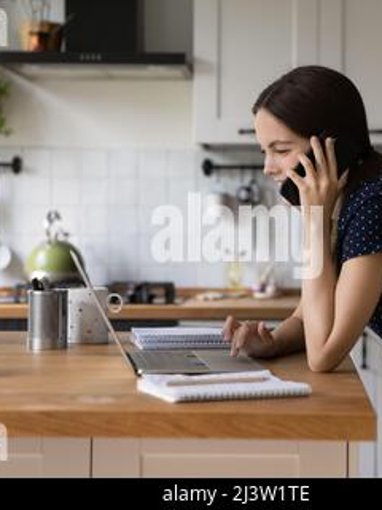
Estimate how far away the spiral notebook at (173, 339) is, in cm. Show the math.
Opposite edges: (130, 338), (224, 337)
Actual span ≈ 20.4 cm
Apparent span = √((224 − 130)² + (338 − 337)²) = 94 px
Focal length ≈ 1000 px
Distance from the camera = focal length × actual span / apparent span = 1000 × 20.4 / 94 = 217.0 cm
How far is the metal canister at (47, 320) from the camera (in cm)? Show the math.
Opposite edges: (47, 289), (47, 350)
Actual span ≈ 13.1 cm
Apparent span = 350 − 289 = 61 px
Distance from the camera = focal length × actual span / apparent span = 1000 × 13.1 / 61 = 214.8 cm
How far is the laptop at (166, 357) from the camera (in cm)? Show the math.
Opposite edges: (69, 249), (262, 370)
Actual span ≈ 43.8 cm
Apparent span = √((262 − 69)² + (370 − 249)²) = 228 px
Distance from the camera = focal length × actual span / apparent span = 1000 × 43.8 / 228 = 192.1 cm
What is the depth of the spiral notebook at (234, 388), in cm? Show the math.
Opposite edges: (137, 389), (306, 383)
Actual span ≈ 27.4 cm
Apparent span = √((306 − 137)² + (389 − 383)²) = 169 px
Distance from the camera = focal length × actual span / apparent span = 1000 × 27.4 / 169 = 162.1 cm
